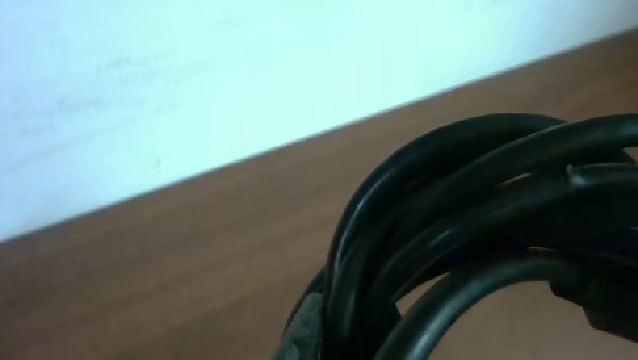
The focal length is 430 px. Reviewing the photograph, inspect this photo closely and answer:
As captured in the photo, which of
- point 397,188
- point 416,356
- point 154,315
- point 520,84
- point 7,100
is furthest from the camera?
point 520,84

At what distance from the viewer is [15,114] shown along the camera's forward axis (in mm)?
333

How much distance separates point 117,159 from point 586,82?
58.2cm

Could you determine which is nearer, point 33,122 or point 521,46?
point 33,122

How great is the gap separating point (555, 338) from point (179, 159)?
1.235 ft

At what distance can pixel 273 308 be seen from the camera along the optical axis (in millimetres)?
362

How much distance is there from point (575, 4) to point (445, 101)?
22.9 centimetres

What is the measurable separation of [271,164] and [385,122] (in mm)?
145

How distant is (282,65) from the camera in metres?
0.404

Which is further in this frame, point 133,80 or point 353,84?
point 353,84

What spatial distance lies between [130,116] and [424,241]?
34.9 cm

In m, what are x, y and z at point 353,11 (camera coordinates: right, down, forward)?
(0.033, -0.158, 0.394)

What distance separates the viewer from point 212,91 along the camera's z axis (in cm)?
39.1

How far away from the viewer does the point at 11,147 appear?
1.150 feet

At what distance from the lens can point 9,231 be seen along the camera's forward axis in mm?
407

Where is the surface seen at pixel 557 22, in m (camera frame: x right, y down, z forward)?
(0.326, -0.214, 0.546)

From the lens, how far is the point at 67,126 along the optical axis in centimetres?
35.7

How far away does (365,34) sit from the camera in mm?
420

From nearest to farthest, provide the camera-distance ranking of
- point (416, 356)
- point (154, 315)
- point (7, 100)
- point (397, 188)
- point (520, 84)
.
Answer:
1. point (416, 356)
2. point (397, 188)
3. point (7, 100)
4. point (154, 315)
5. point (520, 84)

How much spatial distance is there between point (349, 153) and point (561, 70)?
0.347 m

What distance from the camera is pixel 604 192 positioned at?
0.074 m

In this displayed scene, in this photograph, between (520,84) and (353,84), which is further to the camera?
(520,84)

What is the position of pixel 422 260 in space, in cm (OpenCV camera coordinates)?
(2.0, 1.6, 8.2)
